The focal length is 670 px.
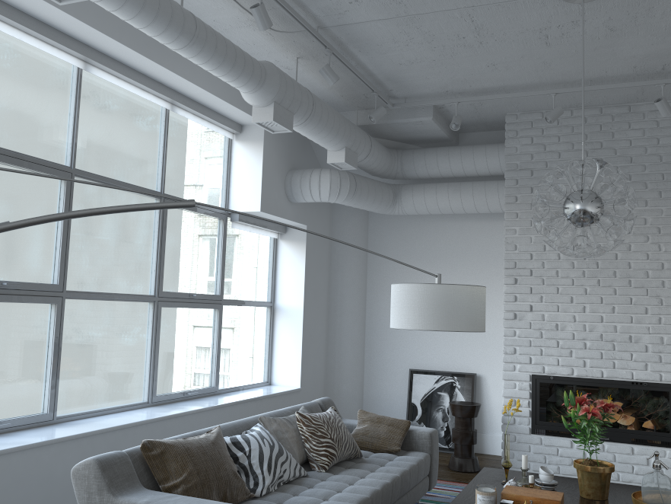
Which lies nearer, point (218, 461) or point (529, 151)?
point (218, 461)

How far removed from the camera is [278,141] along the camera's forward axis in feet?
19.9

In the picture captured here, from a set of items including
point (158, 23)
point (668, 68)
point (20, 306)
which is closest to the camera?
point (158, 23)

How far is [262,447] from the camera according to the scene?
3.61m

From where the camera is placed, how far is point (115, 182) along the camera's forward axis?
458cm

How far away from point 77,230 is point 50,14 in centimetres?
1850

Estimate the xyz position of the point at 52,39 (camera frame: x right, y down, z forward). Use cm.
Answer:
(-166, -125, 394)

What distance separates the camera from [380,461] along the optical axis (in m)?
4.26

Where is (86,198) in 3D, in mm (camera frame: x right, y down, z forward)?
(-7625, -1642, 20604)

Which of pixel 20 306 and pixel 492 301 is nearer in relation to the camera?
pixel 492 301

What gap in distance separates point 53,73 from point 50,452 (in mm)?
19034

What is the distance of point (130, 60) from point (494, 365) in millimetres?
4376

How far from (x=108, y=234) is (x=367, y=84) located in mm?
18303

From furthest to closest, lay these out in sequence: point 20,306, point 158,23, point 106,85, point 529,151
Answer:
1. point 106,85
2. point 20,306
3. point 529,151
4. point 158,23

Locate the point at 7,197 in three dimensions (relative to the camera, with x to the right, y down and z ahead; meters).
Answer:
(-9.35, -1.55, 19.21)

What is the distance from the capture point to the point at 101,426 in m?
4.06

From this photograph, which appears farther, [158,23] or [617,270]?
[617,270]

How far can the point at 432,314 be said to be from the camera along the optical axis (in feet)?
9.46

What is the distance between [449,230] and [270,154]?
7.01ft

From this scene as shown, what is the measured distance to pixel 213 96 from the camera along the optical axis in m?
5.13

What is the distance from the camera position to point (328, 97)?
6.00m

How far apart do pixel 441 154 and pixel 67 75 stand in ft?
55.3

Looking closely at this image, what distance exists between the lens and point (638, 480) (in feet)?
18.2
